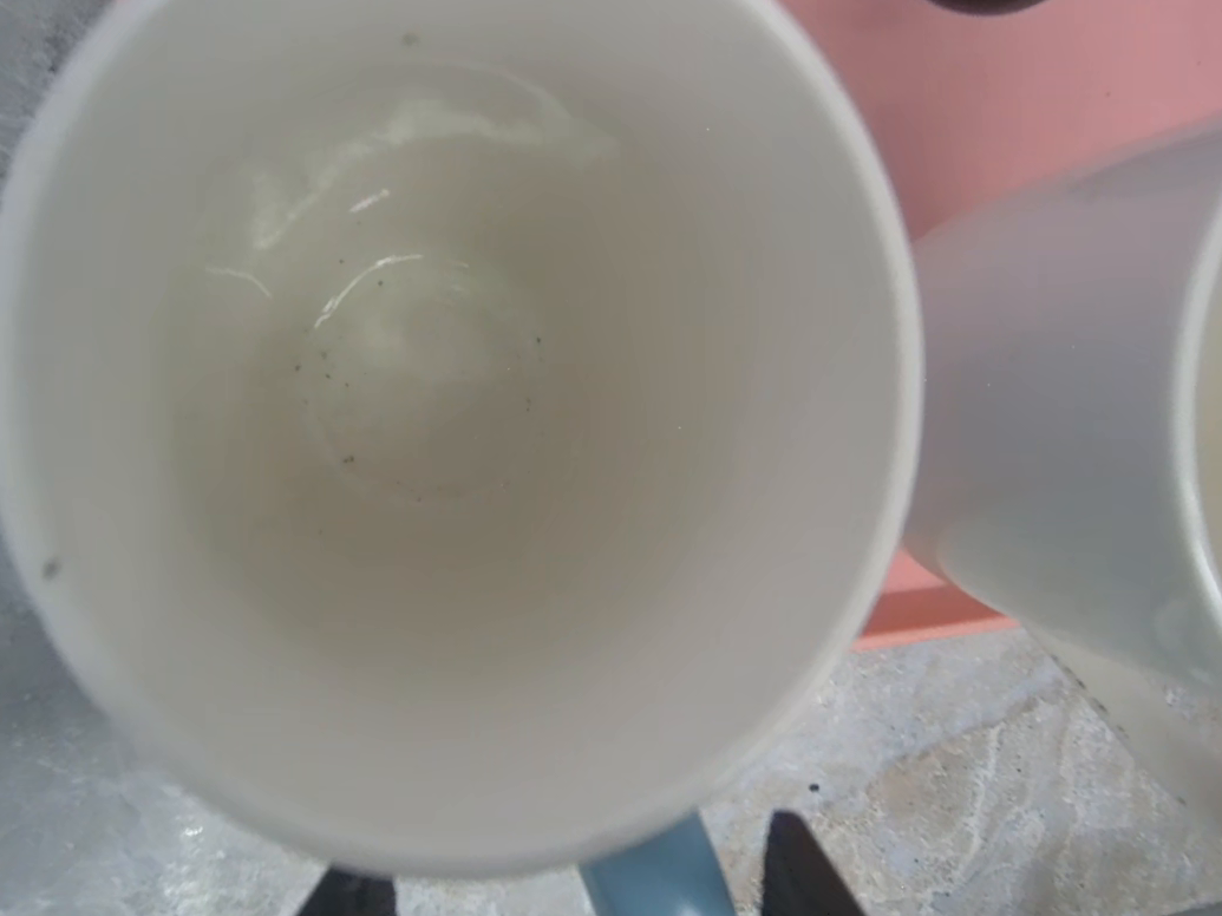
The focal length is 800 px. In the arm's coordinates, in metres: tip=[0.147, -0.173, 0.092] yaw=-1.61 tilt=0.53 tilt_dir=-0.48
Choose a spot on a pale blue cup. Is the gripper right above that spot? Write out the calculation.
Pale blue cup: at (450, 371)
Where the gripper would land: (559, 870)
Gap right in the picture ≈ -0.005 m
Gap up in the picture ≈ 0.059 m
Picture right, in the arm's axes = (cos(yaw), sin(yaw)) = (cos(-1.61), sin(-1.61)) = (-0.039, -0.999)
Picture up, in the arm's axes = (-sin(yaw), cos(yaw)) = (0.999, -0.039)
Move = gap right × picture right + gap up × picture up = -0.005 × (-0.039, -0.999) + 0.059 × (0.999, -0.039) = (0.059, 0.003) m
Goal = tip + move = (0.147, -0.173) + (0.059, 0.003) = (0.206, -0.170) m
Distance to move = √(0.059² + 0.003²) = 0.059 m
Lined up (within 0.02 m)? 0.059 ≥ 0.02, so no
